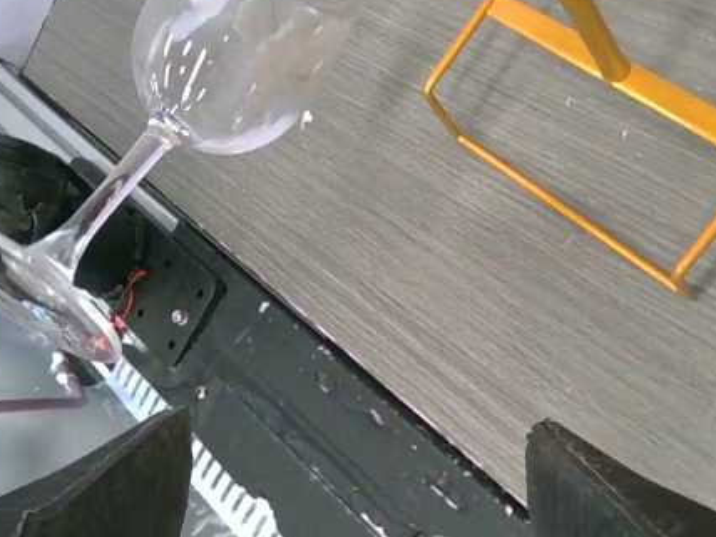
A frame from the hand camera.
How much do the fingers need to go left or right to get in line with the stem at (158, 139) (m)? Leave out the unit. Use signs: + is right. -0.071
0.06 metres forward along the gripper axis — would that still leave it short of the stem at (158, 139)? (yes/no) Yes.
